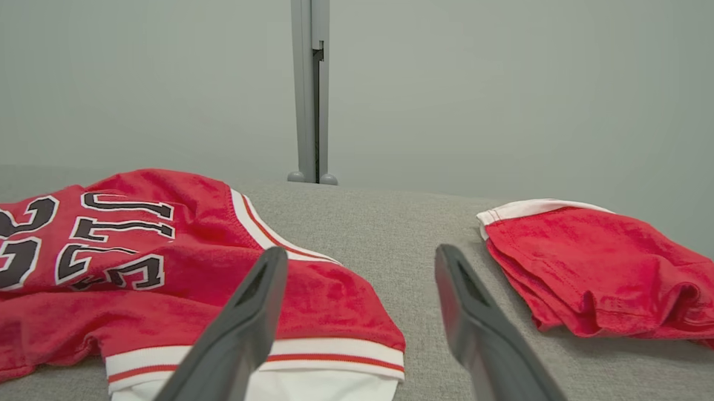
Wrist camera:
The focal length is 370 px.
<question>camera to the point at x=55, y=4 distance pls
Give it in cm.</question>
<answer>About 71.0 centimeters</answer>
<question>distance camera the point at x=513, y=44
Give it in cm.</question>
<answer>About 67.4 centimeters</answer>
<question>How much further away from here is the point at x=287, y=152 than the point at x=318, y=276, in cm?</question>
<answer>About 58.0 centimeters</answer>
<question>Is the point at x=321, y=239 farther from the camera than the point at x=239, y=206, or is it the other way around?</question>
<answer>The point at x=321, y=239</answer>
